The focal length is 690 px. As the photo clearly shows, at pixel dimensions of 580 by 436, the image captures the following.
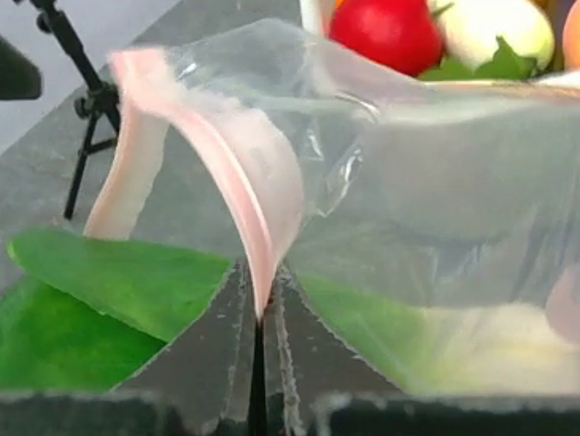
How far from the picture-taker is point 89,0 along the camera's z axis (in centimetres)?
88.5

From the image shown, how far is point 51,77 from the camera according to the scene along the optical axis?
0.866 meters

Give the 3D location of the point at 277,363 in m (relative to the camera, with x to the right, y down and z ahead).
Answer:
(-0.002, 0.019, 0.089)

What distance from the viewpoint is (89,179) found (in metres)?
0.674

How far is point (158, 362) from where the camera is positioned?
0.088 meters

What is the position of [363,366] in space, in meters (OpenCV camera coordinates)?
(0.009, 0.019, 0.087)

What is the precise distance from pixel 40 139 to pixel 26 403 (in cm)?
78.1

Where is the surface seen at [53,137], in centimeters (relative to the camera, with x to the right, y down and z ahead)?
(-26.3, -9.0, 75.2)

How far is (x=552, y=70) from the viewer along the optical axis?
414mm

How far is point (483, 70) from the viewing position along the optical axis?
412 millimetres

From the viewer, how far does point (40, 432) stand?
0.107 ft

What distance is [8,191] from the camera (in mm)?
706

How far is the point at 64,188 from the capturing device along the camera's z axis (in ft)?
2.237
